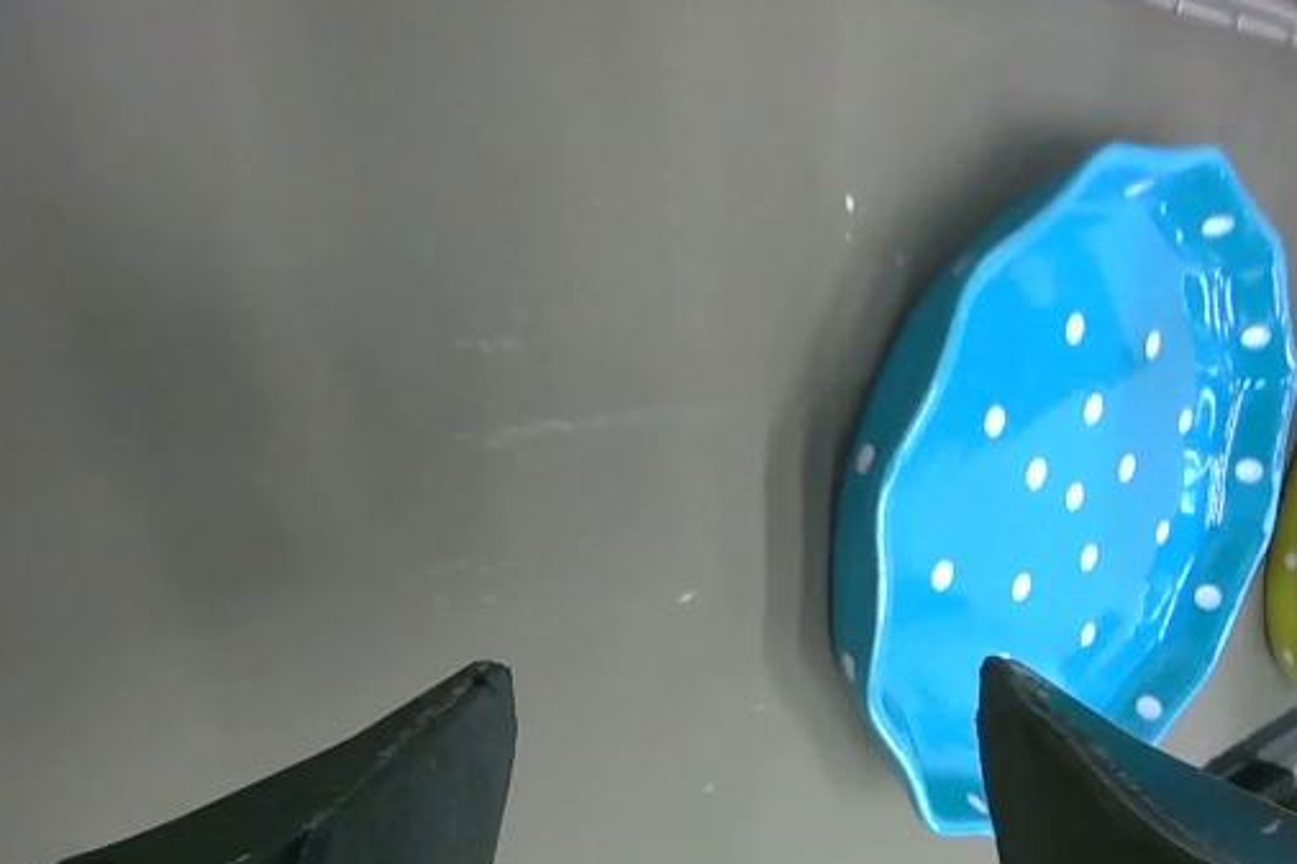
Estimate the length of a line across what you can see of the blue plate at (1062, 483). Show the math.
Physical size ~ 18.2 cm
Edges: (947, 834), (1174, 153)
Size in pixels = sqrt((1174 - 947)**2 + (834 - 153)**2) = 718 px
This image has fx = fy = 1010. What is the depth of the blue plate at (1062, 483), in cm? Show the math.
Distance = focal length * physical size / size in pixels = 1010 * 18.2 / 718 = 25.6 cm
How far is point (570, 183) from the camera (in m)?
0.176
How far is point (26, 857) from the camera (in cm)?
15.2
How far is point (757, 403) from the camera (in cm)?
21.7
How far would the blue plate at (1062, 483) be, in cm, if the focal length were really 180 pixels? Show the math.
Distance = focal length * physical size / size in pixels = 180 * 18.2 / 718 = 4.6 cm
